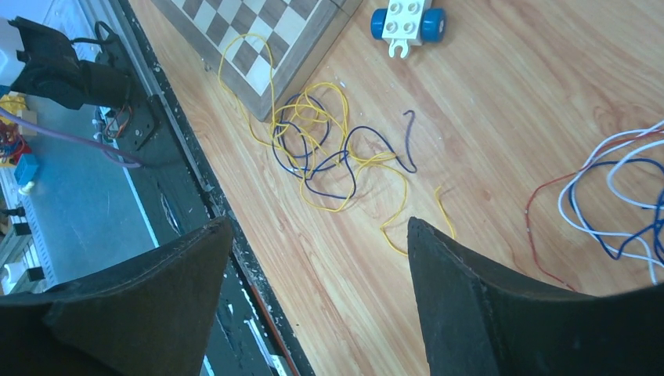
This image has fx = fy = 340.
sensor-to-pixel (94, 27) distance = 58.4 cm
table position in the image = (485, 117)
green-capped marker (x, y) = No green-capped marker in this image
